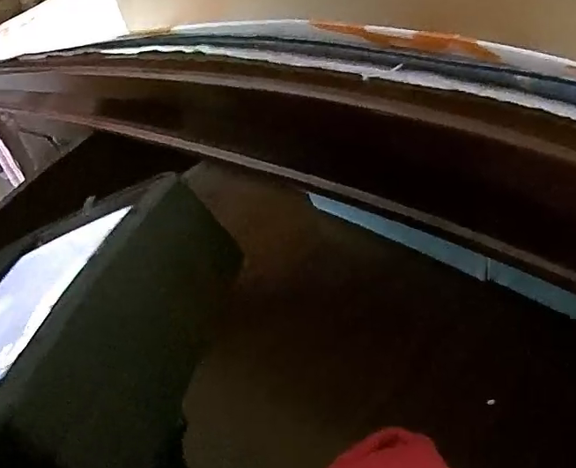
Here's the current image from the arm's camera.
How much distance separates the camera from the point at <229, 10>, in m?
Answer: The depth is 0.246 m.
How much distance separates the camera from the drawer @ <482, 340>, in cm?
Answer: Around 26.2 cm.
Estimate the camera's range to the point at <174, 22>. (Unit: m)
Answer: Approximately 0.280 m.
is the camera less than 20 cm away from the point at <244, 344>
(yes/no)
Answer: no
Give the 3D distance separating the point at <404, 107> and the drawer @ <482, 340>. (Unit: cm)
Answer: 14.4 cm
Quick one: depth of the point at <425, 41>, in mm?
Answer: The camera is 172 mm from the point at <425, 41>.
